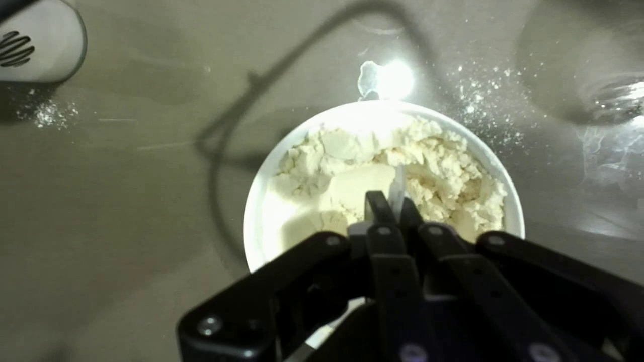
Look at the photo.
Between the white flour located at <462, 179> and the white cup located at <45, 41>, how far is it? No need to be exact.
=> 29 centimetres.
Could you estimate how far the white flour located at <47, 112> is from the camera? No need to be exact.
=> 31 centimetres.
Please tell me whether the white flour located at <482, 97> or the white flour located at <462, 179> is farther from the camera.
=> The white flour located at <482, 97>.
